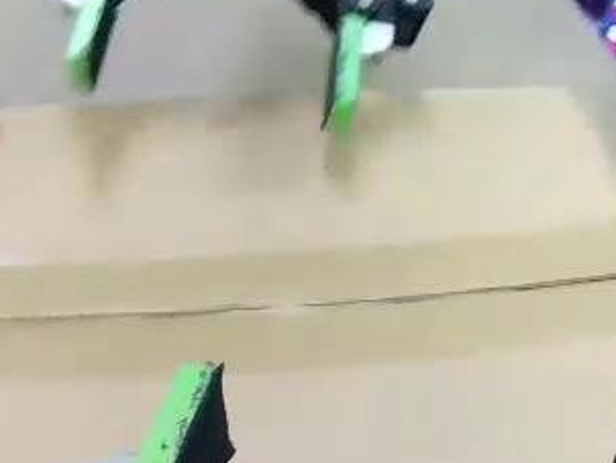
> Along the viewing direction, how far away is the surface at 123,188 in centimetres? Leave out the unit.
26.9
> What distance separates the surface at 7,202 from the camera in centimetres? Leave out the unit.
26.5
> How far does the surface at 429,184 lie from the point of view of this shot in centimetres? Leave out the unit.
26.5
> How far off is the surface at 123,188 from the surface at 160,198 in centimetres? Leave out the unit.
1.6
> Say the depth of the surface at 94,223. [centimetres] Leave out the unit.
25.6
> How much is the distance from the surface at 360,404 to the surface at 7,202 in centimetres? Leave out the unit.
15.5
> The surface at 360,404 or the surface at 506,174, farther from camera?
surface at 506,174
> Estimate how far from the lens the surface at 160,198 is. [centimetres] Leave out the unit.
26.5
